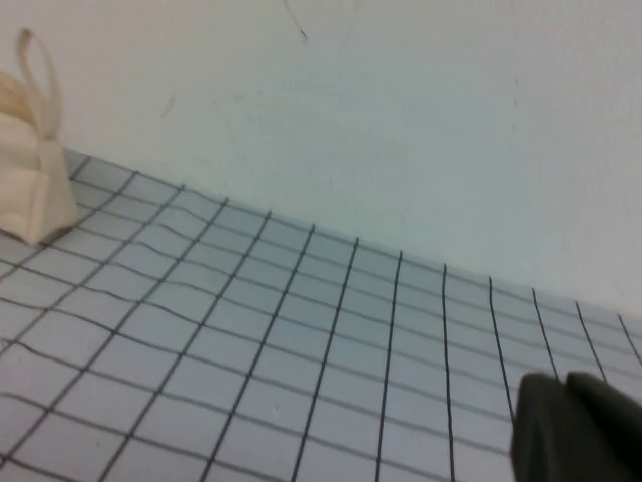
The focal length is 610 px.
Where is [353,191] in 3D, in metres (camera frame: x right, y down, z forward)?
(0.036, -0.066, 0.634)

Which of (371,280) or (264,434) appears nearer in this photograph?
(264,434)

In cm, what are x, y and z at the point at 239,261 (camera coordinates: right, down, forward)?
(-7.3, 0.7, 55.4)

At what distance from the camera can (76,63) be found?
60.4 centimetres

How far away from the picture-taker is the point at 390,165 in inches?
24.22

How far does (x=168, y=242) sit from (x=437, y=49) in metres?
0.300

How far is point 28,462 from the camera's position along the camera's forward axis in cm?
32.8

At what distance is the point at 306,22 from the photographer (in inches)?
22.06

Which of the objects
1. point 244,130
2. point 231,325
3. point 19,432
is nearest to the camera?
point 19,432

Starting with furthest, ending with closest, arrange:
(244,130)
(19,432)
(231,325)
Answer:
(244,130) > (231,325) > (19,432)

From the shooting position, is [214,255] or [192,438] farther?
[214,255]

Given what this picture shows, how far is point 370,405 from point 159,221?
0.881ft

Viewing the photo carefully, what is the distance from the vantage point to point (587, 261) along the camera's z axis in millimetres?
642

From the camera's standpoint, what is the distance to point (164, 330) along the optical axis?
1.465 ft

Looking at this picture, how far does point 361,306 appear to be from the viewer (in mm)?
548

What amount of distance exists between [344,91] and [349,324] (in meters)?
0.227

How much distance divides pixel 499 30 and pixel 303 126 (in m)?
0.199

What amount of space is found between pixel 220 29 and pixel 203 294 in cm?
25.4

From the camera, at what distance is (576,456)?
86 millimetres

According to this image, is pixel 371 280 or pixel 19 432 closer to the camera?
pixel 19 432

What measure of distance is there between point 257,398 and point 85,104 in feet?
1.242

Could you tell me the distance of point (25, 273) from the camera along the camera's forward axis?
1.504 ft

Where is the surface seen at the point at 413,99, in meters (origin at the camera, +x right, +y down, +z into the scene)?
(0.090, -0.147, 0.581)
